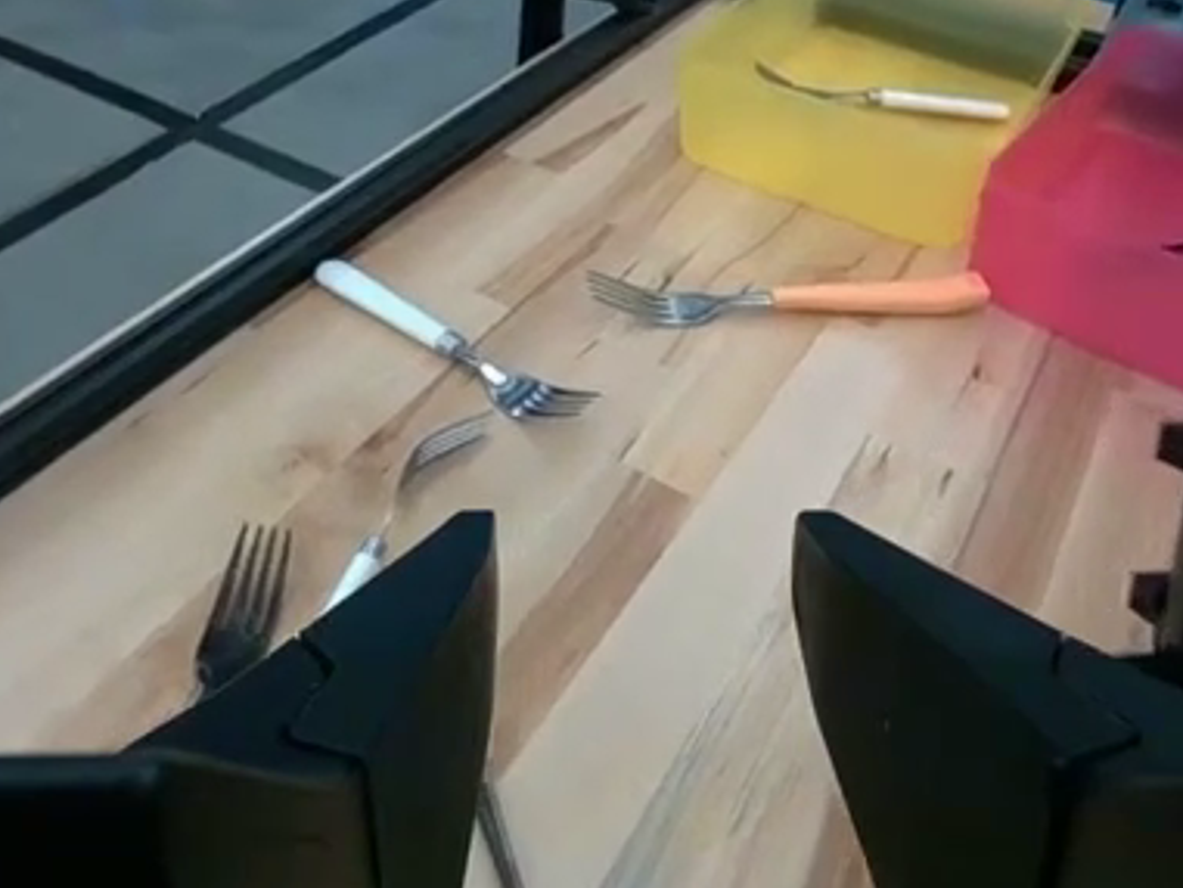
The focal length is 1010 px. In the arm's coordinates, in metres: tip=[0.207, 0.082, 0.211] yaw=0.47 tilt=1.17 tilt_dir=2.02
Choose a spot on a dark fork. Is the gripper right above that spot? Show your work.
Dark fork: pixel (243, 619)
Where the gripper would land: below the picture
Offset right in the picture ≈ -0.109 m
Offset up in the picture ≈ 0.136 m
Picture right, in the arm's axes = (cos(yaw), sin(yaw)) = (cos(0.47), sin(0.47)) = (0.892, 0.453)
Picture up, in the arm's axes = (-sin(yaw), cos(yaw)) = (-0.453, 0.892)
Move = offset right × picture right + offset up × picture up = -0.109 × (0.892, 0.453) + 0.136 × (-0.453, 0.892) = (-0.159, 0.072) m
New position = tip + move = (0.207, 0.082) + (-0.159, 0.072) = (0.048, 0.154) m
Length of the move = √((-0.159)² + 0.072²) = 0.175 m
Lined up (within 0.02 m)? 0.175 ≥ 0.02, so no
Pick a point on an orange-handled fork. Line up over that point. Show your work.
Orange-handled fork: pixel (954, 293)
Where the gripper would land: below the picture
Offset right in the picture ≈ 0.199 m
Offset up in the picture ≈ 0.325 m
Picture right, in the arm's axes = (cos(yaw), sin(yaw)) = (cos(0.47), sin(0.47)) = (0.892, 0.453)
Picture up, in the arm's axes = (-sin(yaw), cos(yaw)) = (-0.453, 0.892)
Move = offset right × picture right + offset up × picture up = 0.199 × (0.892, 0.453) + 0.325 × (-0.453, 0.892) = (0.030, 0.380) m
New position = tip + move = (0.207, 0.082) + (0.030, 0.380) = (0.237, 0.462) m
Length of the move = √(0.030² + 0.380²) = 0.381 m
Lined up to begin with (within 0.02 m)? 0.381 ≥ 0.02, so no
